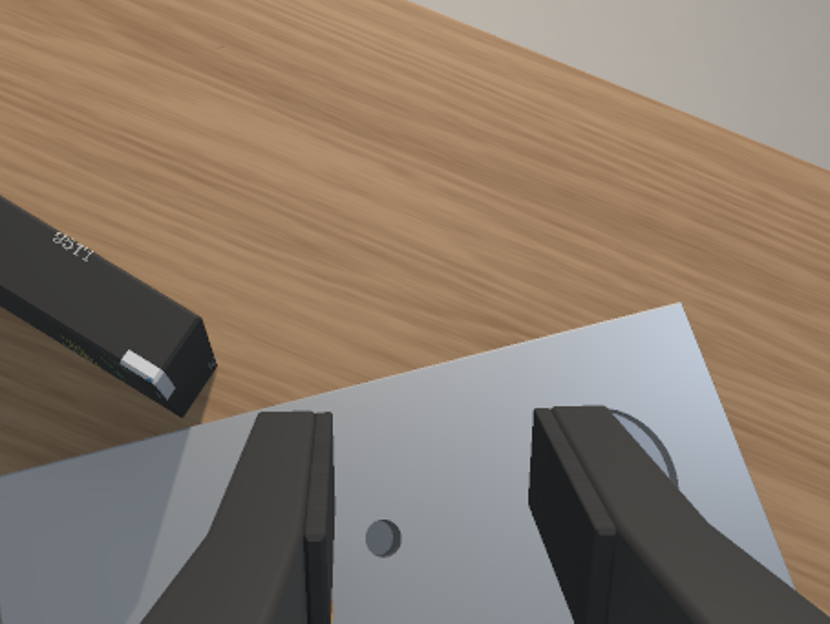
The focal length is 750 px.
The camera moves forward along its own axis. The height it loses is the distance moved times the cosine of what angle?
19 deg

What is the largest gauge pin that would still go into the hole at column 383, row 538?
9 mm

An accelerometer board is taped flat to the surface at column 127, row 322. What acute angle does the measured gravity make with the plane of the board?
90 deg

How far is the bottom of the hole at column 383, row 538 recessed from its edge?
14 mm

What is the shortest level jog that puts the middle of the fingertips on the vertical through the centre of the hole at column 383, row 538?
13 mm

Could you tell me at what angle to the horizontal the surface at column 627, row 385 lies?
0 deg

